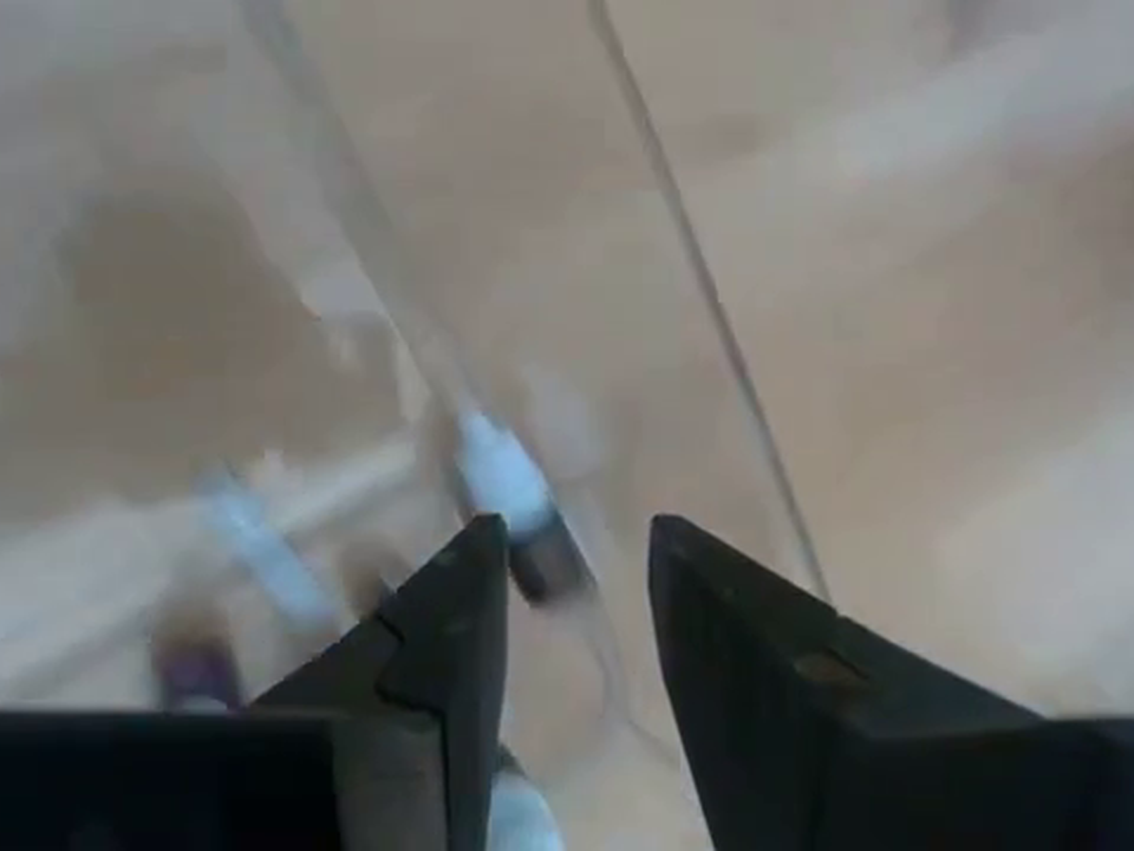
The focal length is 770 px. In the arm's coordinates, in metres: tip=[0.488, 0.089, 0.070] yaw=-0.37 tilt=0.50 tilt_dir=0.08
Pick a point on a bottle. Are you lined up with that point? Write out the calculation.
Bottle: pixel (504, 495)
Spot straight below the gripper: (401, 466)
Gap right in the image ≈ 0.017 m
Gap up in the image ≈ -0.005 m
Image right, in the arm's axes = (cos(yaw), sin(yaw)) = (cos(-0.37), sin(-0.37)) = (0.932, -0.362)
Image up, in the arm's axes = (-sin(yaw), cos(yaw)) = (0.362, 0.932)
Move = gap right × image right + gap up × image up = 0.017 × (0.932, -0.362) + (-0.005) × (0.362, 0.932) = (0.014, -0.011) m
Goal = tip + move = (0.488, 0.089) + (0.014, -0.011) = (0.502, 0.078) m
Length of the move = √(0.014² + (-0.011)²) = 0.018 m
Lined up (within 0.02 m)? 0.018 < 0.02, so yes
